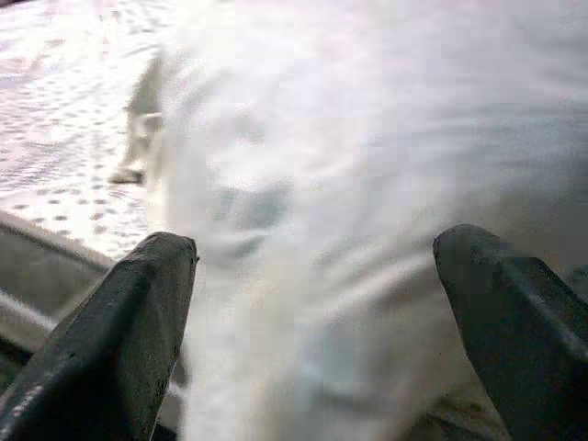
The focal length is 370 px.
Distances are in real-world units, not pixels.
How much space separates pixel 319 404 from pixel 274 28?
163 millimetres

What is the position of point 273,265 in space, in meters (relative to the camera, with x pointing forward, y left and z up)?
(0.130, 0.007, -0.017)

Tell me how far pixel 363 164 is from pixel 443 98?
3.7cm

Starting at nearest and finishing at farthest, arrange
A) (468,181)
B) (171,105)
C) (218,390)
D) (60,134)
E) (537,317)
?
1. (537,317)
2. (468,181)
3. (218,390)
4. (171,105)
5. (60,134)

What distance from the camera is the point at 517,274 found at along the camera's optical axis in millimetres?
70

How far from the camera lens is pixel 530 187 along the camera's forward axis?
11.8 centimetres

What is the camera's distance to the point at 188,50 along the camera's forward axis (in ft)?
0.734

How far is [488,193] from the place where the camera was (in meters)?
0.115

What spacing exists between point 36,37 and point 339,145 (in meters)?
0.686

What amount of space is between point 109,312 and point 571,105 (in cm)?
15.6

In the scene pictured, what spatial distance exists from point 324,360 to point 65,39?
69.3 cm

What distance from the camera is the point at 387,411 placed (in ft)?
0.366

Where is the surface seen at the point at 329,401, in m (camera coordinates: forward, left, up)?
(0.112, -0.011, -0.055)

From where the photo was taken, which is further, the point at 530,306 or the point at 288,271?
the point at 288,271

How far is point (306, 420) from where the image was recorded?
11.3cm

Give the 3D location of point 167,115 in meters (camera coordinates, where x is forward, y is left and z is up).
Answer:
(0.229, 0.077, 0.062)

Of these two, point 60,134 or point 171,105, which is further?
point 60,134

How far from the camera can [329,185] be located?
123 millimetres

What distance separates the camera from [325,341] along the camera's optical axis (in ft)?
0.366

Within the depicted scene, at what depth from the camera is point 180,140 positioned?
0.669 ft

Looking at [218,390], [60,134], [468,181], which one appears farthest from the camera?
[60,134]

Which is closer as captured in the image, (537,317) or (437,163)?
(537,317)

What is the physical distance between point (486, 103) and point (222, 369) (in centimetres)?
13.4
